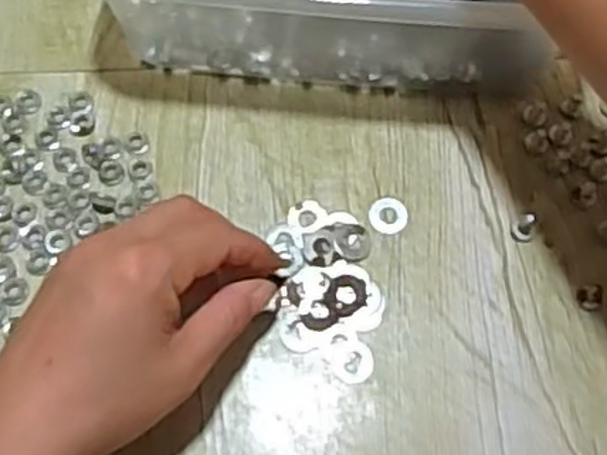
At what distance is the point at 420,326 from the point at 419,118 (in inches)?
4.23

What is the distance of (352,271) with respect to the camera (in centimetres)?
39.3

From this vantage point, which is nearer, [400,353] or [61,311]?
[61,311]

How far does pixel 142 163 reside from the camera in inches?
16.39

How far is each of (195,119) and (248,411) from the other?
14.6cm

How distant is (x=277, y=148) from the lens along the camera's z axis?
420 millimetres

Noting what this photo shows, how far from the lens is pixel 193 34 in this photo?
42.4cm

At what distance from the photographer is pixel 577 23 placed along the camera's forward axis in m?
0.28

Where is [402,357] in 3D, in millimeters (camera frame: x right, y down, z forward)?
(44, 57, 382)

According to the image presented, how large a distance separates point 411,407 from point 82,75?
0.23 meters

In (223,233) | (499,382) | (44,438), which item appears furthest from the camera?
(499,382)

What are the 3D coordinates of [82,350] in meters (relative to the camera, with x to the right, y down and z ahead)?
(-0.075, 0.041, 0.301)

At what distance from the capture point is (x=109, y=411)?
1.019 ft

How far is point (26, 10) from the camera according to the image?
1.481 feet

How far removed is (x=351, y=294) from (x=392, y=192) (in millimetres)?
56

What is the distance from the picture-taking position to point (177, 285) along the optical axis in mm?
320

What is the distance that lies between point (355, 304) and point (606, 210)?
0.13m

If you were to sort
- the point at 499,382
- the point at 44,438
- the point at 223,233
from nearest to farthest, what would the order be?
the point at 44,438
the point at 223,233
the point at 499,382

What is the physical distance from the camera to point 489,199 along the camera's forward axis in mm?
408

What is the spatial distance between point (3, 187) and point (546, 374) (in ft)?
0.87

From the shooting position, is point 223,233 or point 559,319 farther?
point 559,319

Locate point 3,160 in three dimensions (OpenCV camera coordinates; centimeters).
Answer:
(-14.4, -3.3, 41.6)
